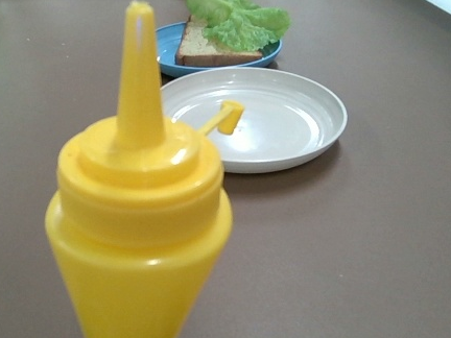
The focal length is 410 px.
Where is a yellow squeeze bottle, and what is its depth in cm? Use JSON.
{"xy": [139, 220], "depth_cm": 7.9}
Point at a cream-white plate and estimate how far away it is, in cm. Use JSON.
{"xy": [293, 118], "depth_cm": 42.1}
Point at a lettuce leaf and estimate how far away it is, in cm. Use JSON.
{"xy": [243, 25], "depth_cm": 55.5}
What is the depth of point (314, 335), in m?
0.237
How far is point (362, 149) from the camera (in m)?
0.384
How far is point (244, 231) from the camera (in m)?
0.306
